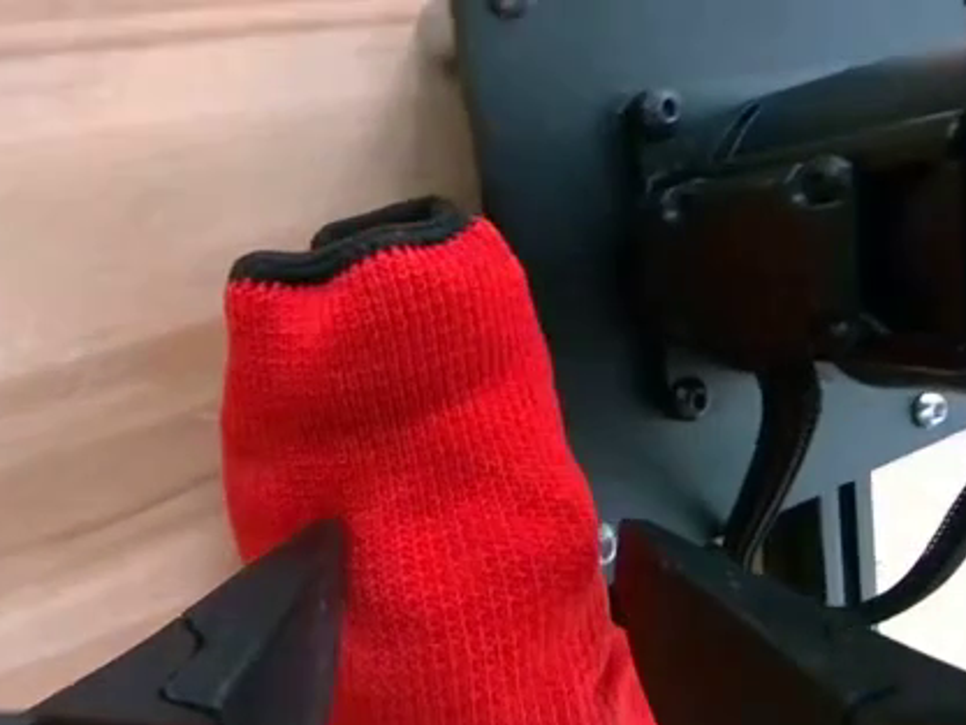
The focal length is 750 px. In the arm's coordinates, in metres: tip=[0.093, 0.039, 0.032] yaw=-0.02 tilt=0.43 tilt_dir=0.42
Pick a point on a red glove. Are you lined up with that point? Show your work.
Red glove: pixel (432, 487)
Spot straight below the gripper: (495, 544)
Offset right in the picture ≈ -0.009 m
Offset up in the picture ≈ 0.009 m
Picture right, in the arm's axes = (cos(yaw), sin(yaw)) = (cos(-0.02), sin(-0.02)) = (1.000, -0.020)
Picture up, in the arm's axes = (-sin(yaw), cos(yaw)) = (0.020, 1.000)
Move = offset right × picture right + offset up × picture up = -0.009 × (1.000, -0.020) + 0.009 × (0.020, 1.000) = (-0.009, 0.009) m
Target = tip + move = (0.093, 0.039) + (-0.009, 0.009) = (0.084, 0.048) m
Distance to move = √((-0.009)² + 0.009²) = 0.013 m
Lined up (within 0.02 m)? 0.013 < 0.02, so yes
